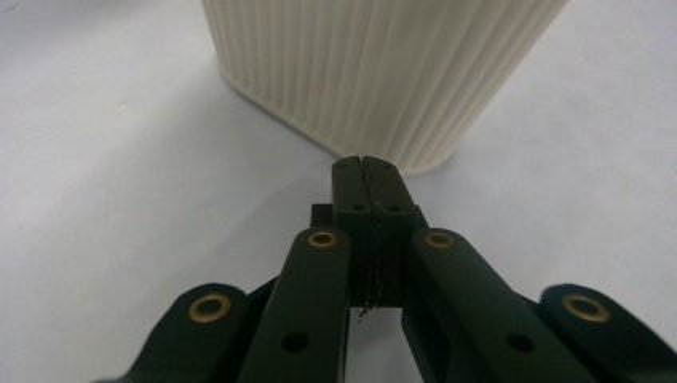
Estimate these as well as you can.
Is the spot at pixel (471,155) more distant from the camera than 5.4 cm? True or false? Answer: true
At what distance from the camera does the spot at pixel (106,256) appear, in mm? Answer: 98 mm from the camera.
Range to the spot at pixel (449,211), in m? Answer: It's about 0.114 m away.
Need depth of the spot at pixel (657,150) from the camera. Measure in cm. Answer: 13.3 cm, roughly.
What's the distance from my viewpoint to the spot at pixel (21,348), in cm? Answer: Somewhere near 8.7 cm.
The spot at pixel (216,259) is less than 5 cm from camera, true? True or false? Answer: false
